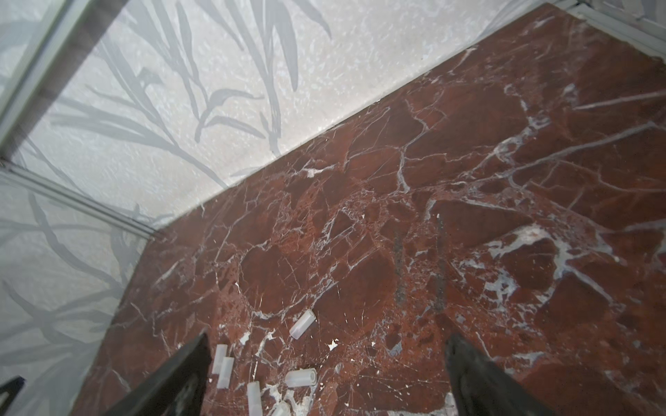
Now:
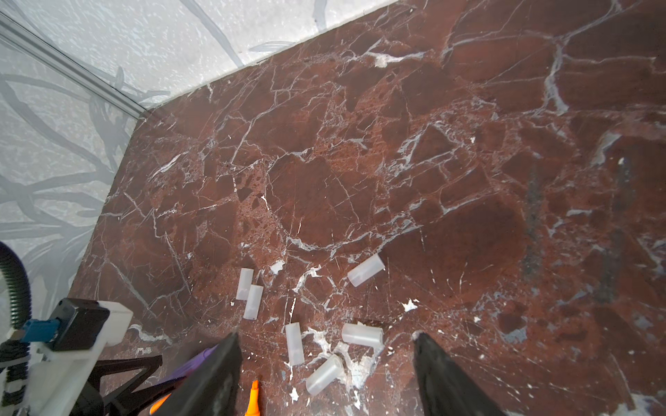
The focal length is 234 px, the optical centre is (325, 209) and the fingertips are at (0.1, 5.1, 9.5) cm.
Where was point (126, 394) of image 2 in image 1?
out of view
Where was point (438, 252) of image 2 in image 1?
[348, 298]
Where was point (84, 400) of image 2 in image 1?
out of view
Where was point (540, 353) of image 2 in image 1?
[410, 358]
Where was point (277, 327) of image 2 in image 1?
[243, 391]
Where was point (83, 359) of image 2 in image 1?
out of view
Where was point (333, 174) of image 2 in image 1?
[283, 256]
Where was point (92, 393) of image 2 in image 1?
out of view
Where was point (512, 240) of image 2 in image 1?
[388, 280]
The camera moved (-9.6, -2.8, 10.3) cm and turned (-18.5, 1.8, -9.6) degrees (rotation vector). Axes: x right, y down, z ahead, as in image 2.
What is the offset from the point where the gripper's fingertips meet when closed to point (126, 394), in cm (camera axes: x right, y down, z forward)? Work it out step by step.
In image 1: out of view, so can't triangulate
Depth ≈ 22.5 cm
Right of the camera ≈ -19.2 cm
Down from the camera ≈ 16.7 cm
Offset = (right, down, depth) - fingertips = (-19.2, 16.7, 22.5) - (0.1, 5.1, 9.5) = (-19.3, 11.6, 13.0) cm
If I closed now, would that point be between the fingertips? no
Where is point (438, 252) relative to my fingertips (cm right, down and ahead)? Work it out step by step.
In image 1: (348, 298)
Lens distortion: small
Corrected for the turn = (348, 298) rotated by (18.5, -1.8, 9.6) degrees = (331, 220)
Parallax in x = 331 - 438 = -107 px
Pixels from centre = 331 - 325 = 6 px
Depth = (focal length × move right - pixels from centre × move ahead) / parallax = (234 × (-9.6) - 6 × 10.3) / (-107) = (-2246.4 - 61.8) / (-107) = -2308.2 / (-107) = 21.6 cm
Right of the camera ≈ 10.5 cm
Down from the camera ≈ 3.7 cm
Offset = (right, down, depth) - fingertips = (10.5, 3.7, 21.6) - (0.1, 5.1, 9.5) = (10.4, -1.4, 12.1) cm
If I closed now, would that point be between the fingertips? no
